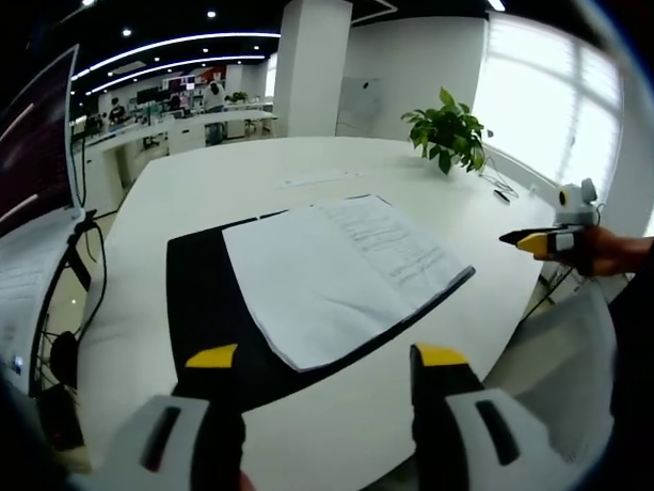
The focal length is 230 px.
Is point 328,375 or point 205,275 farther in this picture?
point 205,275

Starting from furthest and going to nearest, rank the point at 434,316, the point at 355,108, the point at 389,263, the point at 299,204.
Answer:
the point at 355,108
the point at 299,204
the point at 389,263
the point at 434,316

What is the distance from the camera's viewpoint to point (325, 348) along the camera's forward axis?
229mm

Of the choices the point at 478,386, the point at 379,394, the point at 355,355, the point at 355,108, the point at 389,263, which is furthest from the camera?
the point at 355,108

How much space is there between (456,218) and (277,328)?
0.527 meters

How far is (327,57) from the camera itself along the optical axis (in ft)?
7.039

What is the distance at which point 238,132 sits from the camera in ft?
13.972

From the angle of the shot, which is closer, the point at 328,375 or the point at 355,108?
the point at 328,375

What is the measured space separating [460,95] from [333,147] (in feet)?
6.881

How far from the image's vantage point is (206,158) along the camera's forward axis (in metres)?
0.734

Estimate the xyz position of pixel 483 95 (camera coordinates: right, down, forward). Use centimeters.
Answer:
(169.2, -161.3, 156.1)

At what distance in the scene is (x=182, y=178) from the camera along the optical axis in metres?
0.575

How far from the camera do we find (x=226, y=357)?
0.084 metres

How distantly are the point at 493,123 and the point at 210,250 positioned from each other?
8.802 ft

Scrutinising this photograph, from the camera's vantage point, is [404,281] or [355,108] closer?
[404,281]

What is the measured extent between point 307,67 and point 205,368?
10.103 ft

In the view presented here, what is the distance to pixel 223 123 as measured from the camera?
393.1 cm

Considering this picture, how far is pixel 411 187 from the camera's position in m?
0.669

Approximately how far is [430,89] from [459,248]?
105.20 inches

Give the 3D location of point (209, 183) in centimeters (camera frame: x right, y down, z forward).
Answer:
(-32.7, -17.4, 55.0)

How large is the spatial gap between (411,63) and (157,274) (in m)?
3.286

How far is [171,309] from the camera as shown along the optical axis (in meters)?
0.239

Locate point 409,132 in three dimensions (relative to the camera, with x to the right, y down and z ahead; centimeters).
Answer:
(107.6, -147.2, 254.0)
